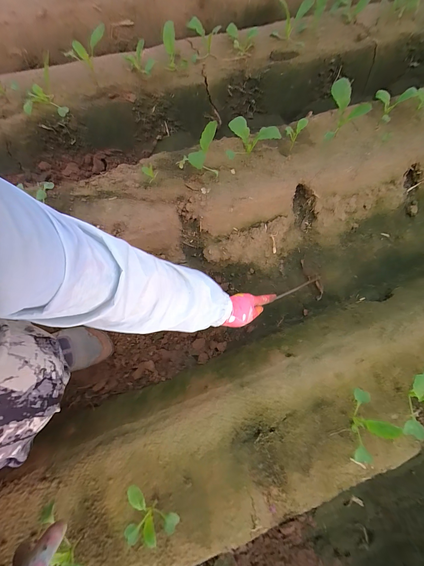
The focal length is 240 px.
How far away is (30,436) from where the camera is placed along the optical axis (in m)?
0.218

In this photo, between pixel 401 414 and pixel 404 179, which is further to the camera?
pixel 404 179

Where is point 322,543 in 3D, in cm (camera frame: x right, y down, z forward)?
(22.7, 53.5, 48.4)

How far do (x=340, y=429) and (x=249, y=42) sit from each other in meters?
1.075

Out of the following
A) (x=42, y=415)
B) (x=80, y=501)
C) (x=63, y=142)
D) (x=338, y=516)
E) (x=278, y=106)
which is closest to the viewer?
(x=42, y=415)

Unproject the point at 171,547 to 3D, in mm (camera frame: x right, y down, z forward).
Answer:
(-65, 427, 381)

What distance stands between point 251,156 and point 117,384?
25.45 inches

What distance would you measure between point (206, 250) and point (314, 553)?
26.63 inches

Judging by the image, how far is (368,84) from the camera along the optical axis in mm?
861

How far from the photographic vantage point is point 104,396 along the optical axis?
52.8cm

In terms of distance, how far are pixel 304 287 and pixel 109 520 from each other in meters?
0.616

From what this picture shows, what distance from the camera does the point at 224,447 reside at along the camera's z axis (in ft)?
1.404

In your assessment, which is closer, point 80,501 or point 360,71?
point 80,501

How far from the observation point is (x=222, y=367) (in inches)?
20.75

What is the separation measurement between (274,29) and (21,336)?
1131 millimetres

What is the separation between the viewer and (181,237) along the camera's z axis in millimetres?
575

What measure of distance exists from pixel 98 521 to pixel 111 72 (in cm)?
110.8

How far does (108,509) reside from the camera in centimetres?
39.2

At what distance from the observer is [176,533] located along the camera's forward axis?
15.25 inches

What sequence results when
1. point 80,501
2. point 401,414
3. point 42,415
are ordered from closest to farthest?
1. point 42,415
2. point 80,501
3. point 401,414

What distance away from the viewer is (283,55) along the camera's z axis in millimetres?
753

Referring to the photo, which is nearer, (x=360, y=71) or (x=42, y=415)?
(x=42, y=415)

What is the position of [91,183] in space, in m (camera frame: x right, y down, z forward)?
(-0.301, -0.248, 0.587)
